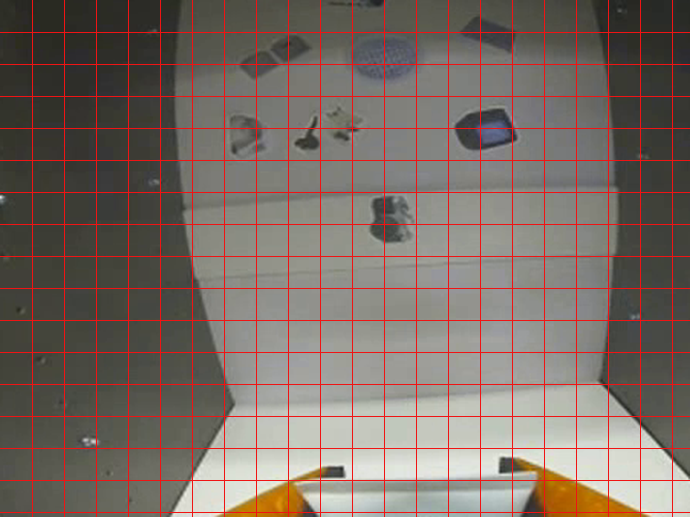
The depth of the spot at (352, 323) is 0.449m.
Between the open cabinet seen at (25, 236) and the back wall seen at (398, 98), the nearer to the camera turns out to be the open cabinet.
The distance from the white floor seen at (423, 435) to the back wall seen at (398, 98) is 0.328m.
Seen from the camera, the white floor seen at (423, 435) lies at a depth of 0.390m.
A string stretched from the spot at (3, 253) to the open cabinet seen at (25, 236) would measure 0.021m.
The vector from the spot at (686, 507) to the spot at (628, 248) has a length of 0.240m.
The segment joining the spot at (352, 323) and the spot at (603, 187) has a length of 0.268m.
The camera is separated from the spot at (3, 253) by 0.208m.
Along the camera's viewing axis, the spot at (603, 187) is 0.399m out.
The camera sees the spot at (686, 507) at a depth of 0.226m.
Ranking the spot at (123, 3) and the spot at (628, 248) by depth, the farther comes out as the spot at (628, 248).
